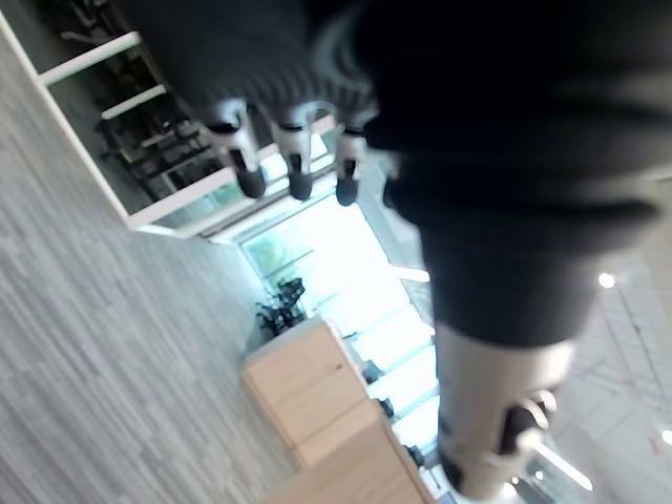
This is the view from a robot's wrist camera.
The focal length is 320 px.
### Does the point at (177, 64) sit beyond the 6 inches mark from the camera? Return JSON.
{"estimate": false}

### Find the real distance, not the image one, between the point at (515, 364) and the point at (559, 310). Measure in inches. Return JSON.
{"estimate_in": 0.8}

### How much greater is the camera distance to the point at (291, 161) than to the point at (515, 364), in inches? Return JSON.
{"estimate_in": 2.6}

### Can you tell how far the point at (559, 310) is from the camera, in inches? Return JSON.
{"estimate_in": 2.7}

